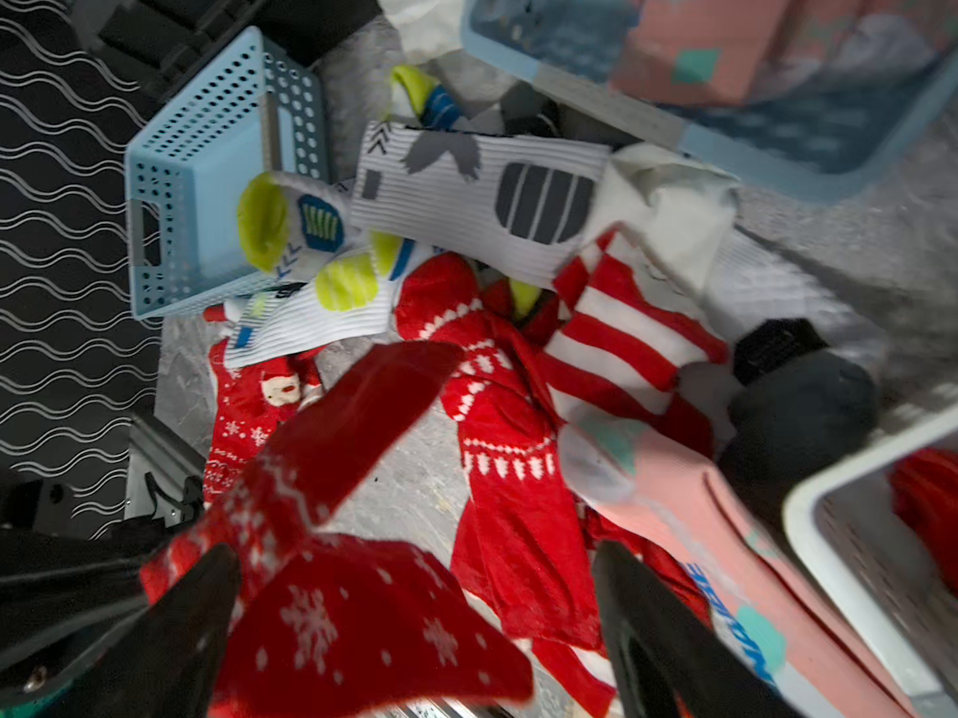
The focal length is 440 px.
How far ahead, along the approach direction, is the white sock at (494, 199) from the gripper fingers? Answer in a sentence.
Depth-wise, along the approach, the white sock at (494, 199) lies in front of the fingers by 0.220 metres.
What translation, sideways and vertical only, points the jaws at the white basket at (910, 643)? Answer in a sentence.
The end effector points straight at the white basket at (910, 643) after shifting 0.166 metres to the right and 0.071 metres down.
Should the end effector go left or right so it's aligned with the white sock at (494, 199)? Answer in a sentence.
Horizontally, the white sock at (494, 199) is offset from the gripper to the right.
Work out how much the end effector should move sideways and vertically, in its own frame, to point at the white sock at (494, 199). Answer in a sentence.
The gripper should go 0.044 metres to the right and 0.026 metres up.
